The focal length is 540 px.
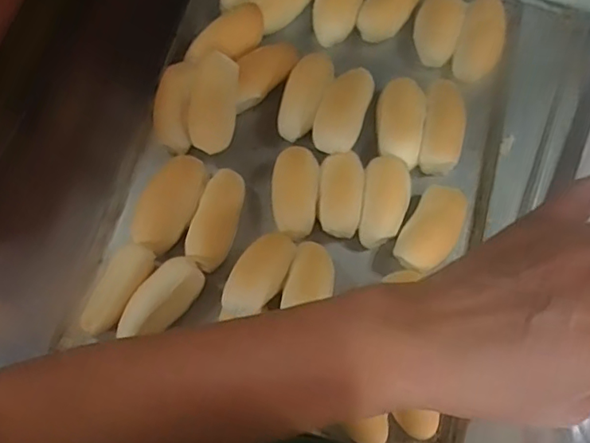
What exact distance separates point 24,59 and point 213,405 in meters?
0.496

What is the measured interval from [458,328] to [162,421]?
12.7 cm

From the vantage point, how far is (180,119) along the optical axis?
1.573 feet

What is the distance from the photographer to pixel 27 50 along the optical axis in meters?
0.578

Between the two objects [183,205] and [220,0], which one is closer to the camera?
[183,205]

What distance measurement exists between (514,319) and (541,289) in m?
0.015

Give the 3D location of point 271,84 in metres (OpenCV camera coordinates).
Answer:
(-0.022, -0.129, 0.511)

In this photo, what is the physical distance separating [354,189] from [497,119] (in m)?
0.158

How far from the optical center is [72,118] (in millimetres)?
660

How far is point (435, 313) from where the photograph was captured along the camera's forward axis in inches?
8.45

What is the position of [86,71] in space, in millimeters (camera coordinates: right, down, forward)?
(-254, -183, 664)

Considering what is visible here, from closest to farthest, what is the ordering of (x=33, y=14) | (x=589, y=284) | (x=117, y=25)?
1. (x=589, y=284)
2. (x=33, y=14)
3. (x=117, y=25)

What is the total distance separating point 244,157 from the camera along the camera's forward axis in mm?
501

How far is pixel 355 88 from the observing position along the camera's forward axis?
0.476 m

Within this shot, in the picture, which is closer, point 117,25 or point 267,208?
point 267,208

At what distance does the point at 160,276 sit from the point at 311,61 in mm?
233

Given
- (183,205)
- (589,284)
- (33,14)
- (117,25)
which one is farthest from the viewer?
(117,25)

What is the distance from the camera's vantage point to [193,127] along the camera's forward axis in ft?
1.561

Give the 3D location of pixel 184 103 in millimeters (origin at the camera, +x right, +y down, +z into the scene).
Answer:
(-96, -102, 472)

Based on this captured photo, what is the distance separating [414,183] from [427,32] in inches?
5.92

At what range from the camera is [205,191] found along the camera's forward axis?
1.536 feet

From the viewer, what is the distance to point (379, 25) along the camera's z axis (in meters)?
0.526

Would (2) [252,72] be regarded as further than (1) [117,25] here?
No
